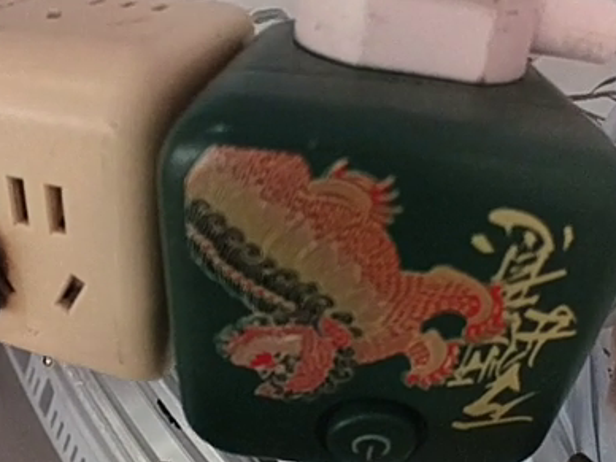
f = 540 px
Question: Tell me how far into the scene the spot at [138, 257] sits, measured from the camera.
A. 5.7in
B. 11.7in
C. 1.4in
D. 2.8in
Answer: D

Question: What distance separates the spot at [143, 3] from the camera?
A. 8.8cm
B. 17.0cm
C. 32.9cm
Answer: A

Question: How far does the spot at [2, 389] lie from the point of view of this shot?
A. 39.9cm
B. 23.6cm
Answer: A

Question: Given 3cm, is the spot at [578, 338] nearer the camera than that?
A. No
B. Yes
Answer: A

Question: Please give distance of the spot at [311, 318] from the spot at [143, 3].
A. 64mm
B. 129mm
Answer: A

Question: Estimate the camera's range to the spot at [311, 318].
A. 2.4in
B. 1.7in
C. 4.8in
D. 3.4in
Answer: A

